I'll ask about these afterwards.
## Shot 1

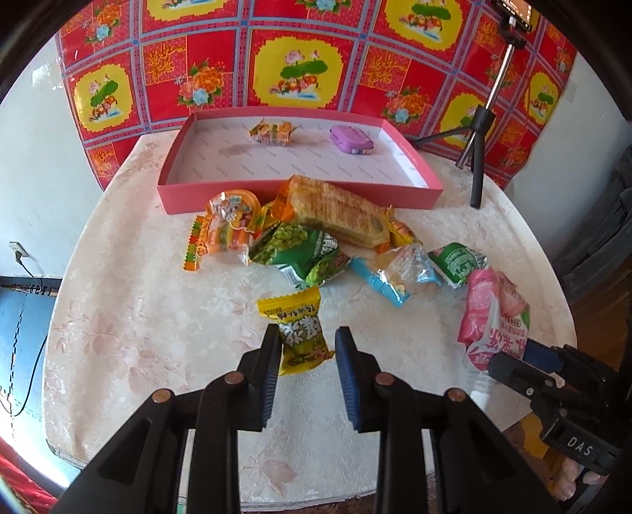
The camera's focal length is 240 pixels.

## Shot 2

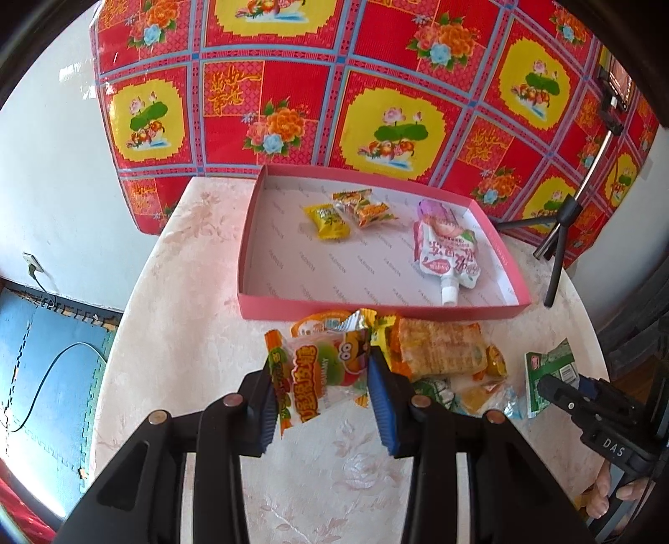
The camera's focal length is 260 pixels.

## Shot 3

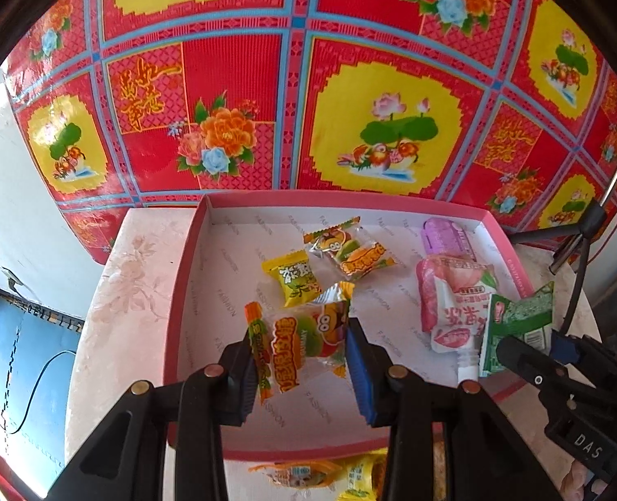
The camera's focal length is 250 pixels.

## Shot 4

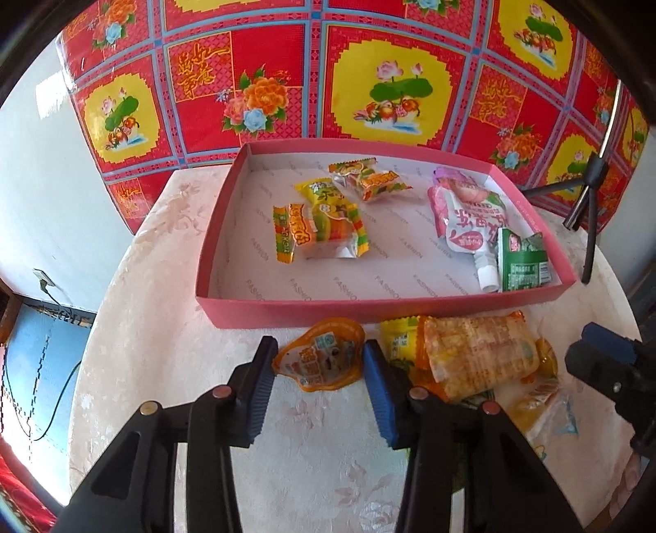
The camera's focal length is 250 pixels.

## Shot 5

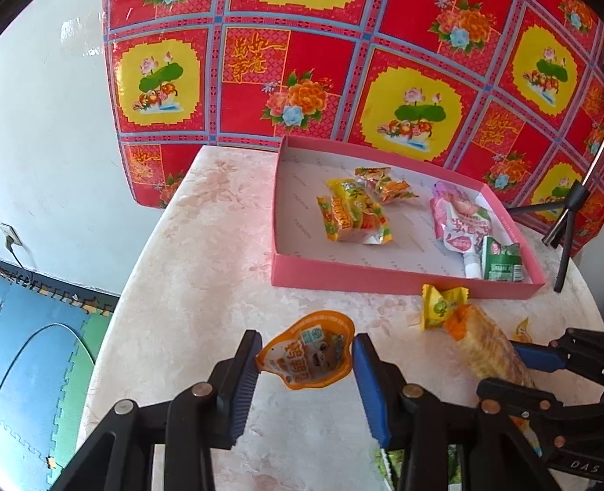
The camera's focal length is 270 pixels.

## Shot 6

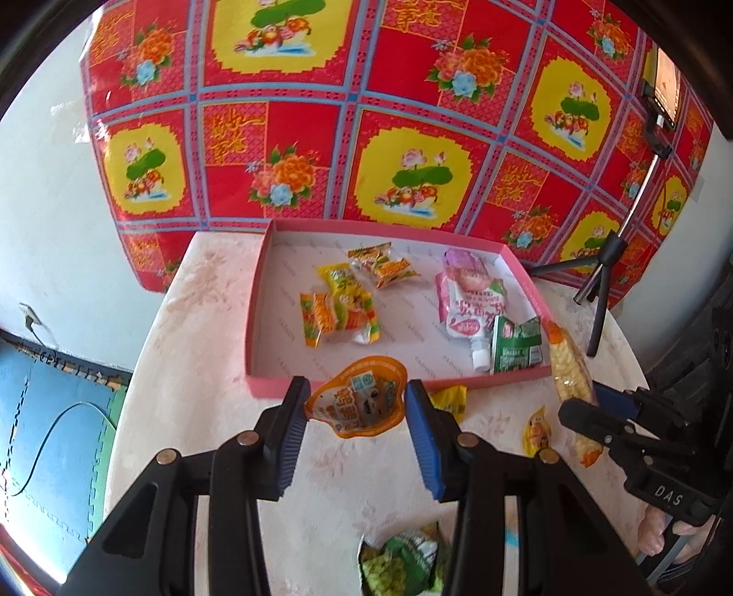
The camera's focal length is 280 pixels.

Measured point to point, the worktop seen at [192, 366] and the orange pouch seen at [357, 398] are 14 cm apart.
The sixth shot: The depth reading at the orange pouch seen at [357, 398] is 10 cm.
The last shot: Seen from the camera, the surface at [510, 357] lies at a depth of 20 cm.
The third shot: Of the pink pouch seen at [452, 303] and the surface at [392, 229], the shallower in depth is the pink pouch seen at [452, 303].
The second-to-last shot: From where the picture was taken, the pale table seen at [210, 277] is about 17 cm away.
